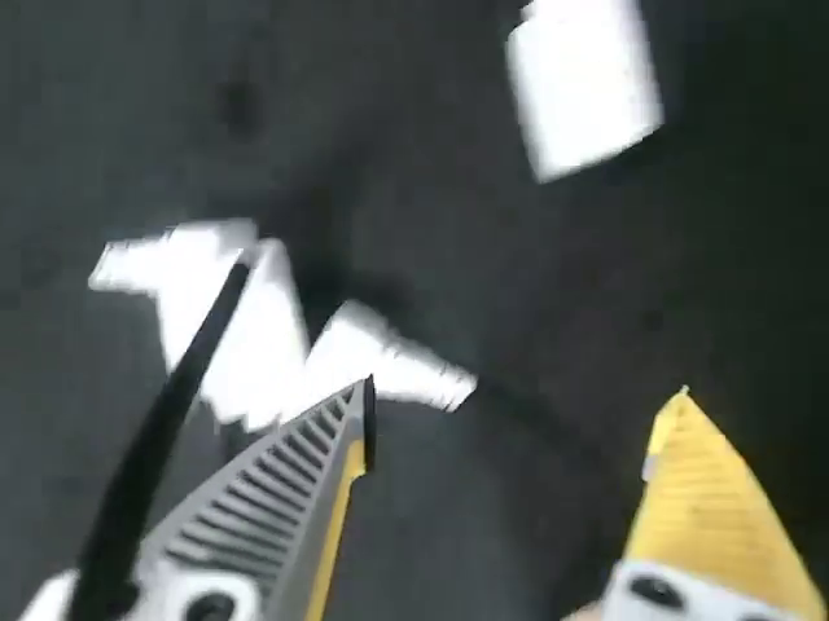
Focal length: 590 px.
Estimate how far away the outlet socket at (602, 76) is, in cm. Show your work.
Actual span ≈ 4.8 cm
Opposite edges: (514, 96), (653, 66)
Span in pixels = √((653 - 514)² + (96 - 66)²) = 142 px
Depth = focal length · actual span / span in pixels = 590 · 4.8 / 142 = 19.9 cm
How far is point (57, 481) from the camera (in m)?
0.27
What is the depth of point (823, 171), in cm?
20.4
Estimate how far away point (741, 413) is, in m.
0.22
